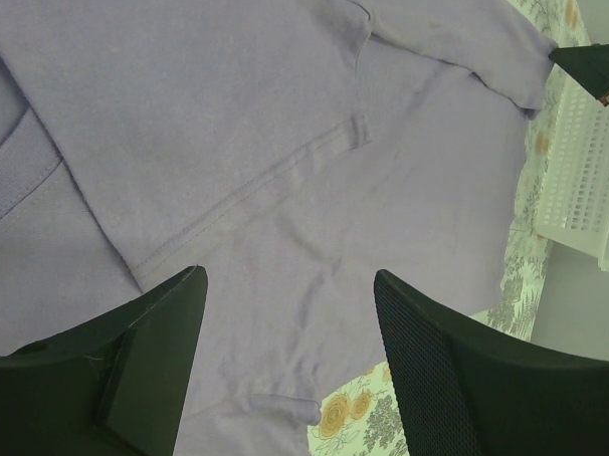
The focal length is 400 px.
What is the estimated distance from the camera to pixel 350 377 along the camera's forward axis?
0.346 m

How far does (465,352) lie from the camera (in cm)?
7.3

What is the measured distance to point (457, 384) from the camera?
75 millimetres

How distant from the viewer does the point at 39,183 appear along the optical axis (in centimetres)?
15.4

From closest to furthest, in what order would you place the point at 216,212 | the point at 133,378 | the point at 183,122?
the point at 133,378, the point at 183,122, the point at 216,212

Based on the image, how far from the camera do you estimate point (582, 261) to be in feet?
2.608

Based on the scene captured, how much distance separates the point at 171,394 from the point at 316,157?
0.615ft

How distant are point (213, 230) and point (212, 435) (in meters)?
0.131

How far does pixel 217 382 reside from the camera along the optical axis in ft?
0.784

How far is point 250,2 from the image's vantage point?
211mm

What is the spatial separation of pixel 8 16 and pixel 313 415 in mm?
301

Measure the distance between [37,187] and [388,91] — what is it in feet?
0.829

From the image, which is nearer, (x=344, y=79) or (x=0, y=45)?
(x=0, y=45)

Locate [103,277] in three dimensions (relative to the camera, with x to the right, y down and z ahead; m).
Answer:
(-0.094, 0.023, 0.179)

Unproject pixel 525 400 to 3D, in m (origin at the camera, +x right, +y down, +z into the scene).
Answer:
(0.030, 0.023, 0.054)

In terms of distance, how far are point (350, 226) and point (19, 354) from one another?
254 mm

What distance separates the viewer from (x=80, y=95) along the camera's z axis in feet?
0.519

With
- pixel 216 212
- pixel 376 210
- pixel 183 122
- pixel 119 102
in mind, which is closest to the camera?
pixel 119 102

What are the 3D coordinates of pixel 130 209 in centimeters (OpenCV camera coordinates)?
(-8.2, -0.9, 18.2)

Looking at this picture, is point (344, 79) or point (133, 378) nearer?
point (133, 378)

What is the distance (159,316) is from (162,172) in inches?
4.34

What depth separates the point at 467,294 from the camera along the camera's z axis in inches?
20.11

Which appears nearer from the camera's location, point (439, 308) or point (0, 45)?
point (439, 308)
